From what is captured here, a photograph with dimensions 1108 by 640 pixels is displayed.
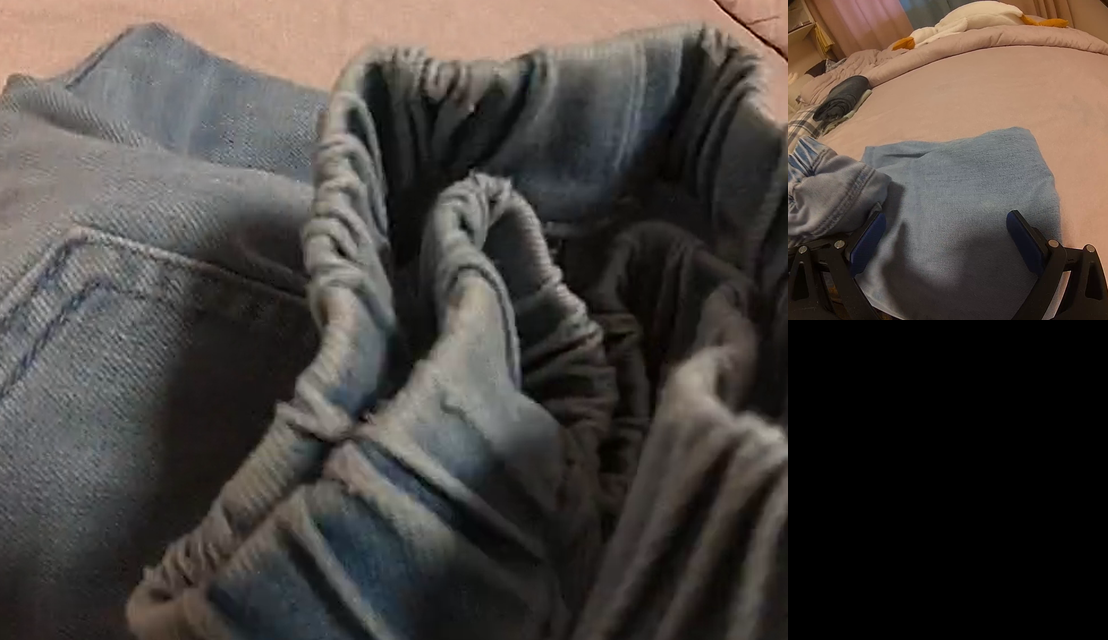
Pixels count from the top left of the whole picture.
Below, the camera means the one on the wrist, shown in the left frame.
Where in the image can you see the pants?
(551, 458)

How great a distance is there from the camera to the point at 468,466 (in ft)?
0.233

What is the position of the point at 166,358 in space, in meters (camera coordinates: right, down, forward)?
(-0.040, 0.006, 0.118)

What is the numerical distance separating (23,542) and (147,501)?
2.3 cm

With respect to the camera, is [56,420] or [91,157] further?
[91,157]

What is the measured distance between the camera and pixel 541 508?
0.074m

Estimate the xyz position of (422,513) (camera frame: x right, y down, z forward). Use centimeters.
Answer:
(0.3, 2.0, 6.9)

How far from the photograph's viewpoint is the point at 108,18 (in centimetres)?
17.5

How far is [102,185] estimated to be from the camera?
4.84 inches

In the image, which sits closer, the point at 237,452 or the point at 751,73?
the point at 751,73

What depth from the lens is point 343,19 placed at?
23.9 cm

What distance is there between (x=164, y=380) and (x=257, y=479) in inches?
2.03

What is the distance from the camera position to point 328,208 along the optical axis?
88 millimetres

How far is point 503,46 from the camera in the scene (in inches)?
11.87

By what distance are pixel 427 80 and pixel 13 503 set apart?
9.4 centimetres

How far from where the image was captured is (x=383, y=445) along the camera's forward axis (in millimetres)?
68

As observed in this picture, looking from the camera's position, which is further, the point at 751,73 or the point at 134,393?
the point at 134,393
